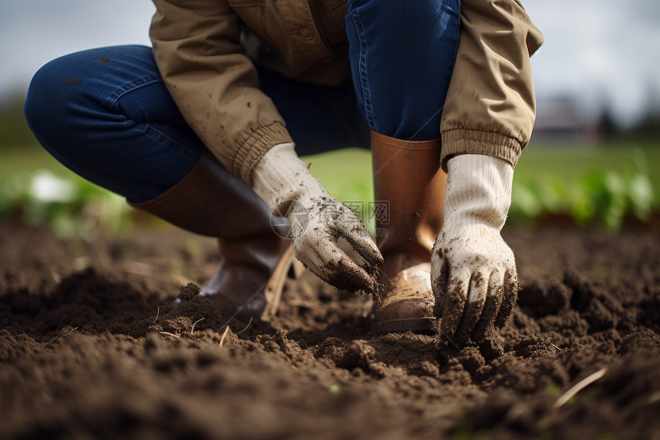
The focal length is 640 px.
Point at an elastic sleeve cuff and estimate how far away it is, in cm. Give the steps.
Location: (479, 145)
Endpoints: (442, 143), (522, 149)
Apparent span = √((522 - 442)² + (149 - 143)²) = 80 px
Physical span ≈ 10.4 cm
Distance from the camera = focal length × physical span / apparent span = 640 × 10.4 / 80 = 83.2 cm
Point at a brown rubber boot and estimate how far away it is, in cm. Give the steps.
Location: (407, 229)
Endpoints: (405, 330), (407, 141)
Apparent span = √((407 - 405)² + (330 - 141)²) = 189 px
Physical span ≈ 27.3 cm
Distance from the camera = focal length × physical span / apparent span = 640 × 27.3 / 189 = 92.4 cm
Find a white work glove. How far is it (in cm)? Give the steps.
Location: (473, 249)
Endpoints: (469, 340), (478, 156)
Apparent span = √((478 - 469)² + (340 - 156)²) = 184 px
Physical span ≈ 23.9 cm
Distance from the camera = focal length × physical span / apparent span = 640 × 23.9 / 184 = 83.1 cm
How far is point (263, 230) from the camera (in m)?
1.118
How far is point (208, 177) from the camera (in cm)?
105.2
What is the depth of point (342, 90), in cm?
115.2
